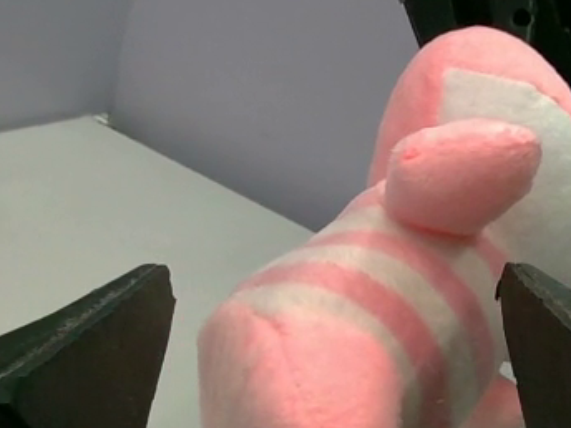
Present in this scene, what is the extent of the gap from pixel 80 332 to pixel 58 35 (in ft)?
2.760

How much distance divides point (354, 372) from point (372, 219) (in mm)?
46

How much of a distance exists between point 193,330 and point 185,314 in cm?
2.5

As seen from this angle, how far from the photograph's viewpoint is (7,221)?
0.677 meters

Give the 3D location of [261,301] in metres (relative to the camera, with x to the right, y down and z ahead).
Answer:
(-0.005, 0.018, 0.135)

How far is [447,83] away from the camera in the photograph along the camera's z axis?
0.179 meters

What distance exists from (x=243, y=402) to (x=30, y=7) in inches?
31.65

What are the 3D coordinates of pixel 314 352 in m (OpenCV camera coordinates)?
(0.006, 0.026, 0.124)

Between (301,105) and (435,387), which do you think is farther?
(301,105)

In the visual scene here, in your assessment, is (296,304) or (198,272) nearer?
(296,304)

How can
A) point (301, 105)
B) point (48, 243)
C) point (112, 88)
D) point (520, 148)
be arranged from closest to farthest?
point (520, 148) < point (48, 243) < point (301, 105) < point (112, 88)

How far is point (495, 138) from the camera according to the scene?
146 millimetres

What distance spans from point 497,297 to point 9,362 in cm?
11.5

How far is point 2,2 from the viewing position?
0.780m

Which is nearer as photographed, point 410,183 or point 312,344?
point 312,344

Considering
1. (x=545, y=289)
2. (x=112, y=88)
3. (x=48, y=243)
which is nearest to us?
(x=545, y=289)

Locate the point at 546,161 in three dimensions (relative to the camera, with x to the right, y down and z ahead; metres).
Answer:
(0.070, -0.014, 0.168)

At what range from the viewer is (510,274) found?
0.140 meters

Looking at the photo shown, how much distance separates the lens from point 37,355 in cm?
9.6

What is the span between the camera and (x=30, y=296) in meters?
0.583

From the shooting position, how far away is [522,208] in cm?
16.8

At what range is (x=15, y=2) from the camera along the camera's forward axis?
0.794 meters

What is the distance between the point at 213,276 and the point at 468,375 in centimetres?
54.2
